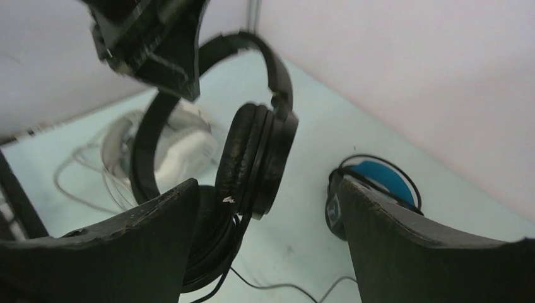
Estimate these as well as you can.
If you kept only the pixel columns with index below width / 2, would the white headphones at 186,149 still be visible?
yes

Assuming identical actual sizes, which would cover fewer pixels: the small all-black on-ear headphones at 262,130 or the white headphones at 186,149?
the white headphones

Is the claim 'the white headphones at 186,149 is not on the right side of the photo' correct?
yes

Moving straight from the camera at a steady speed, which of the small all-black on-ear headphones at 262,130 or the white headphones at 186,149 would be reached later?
the white headphones

